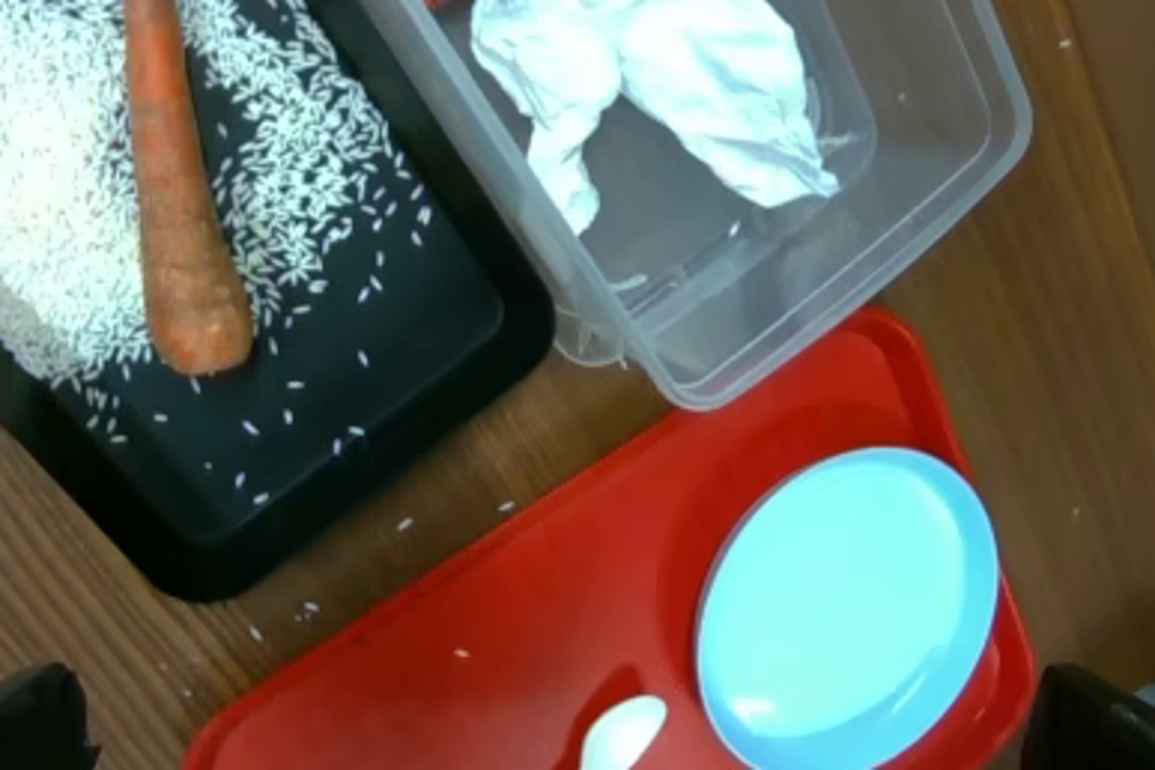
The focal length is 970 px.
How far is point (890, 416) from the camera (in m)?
0.504
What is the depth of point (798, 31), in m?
0.438
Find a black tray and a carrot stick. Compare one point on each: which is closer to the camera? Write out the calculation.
Black tray: at (458, 329), depth: about 41.5 cm
Carrot stick: at (198, 323), depth: about 34.3 cm
Compare the depths: 34.3 < 41.5
Closer: carrot stick
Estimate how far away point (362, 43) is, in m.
0.375
